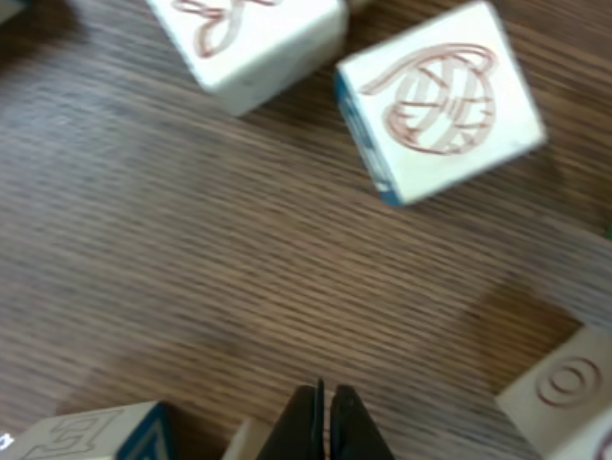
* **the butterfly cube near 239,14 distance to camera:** 3.6 in
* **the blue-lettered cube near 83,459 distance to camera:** 4.0 in
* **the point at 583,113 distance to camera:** 4.7 in
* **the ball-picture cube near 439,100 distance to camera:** 3.6 in
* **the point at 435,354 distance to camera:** 4.9 in
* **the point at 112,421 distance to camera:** 4.6 in
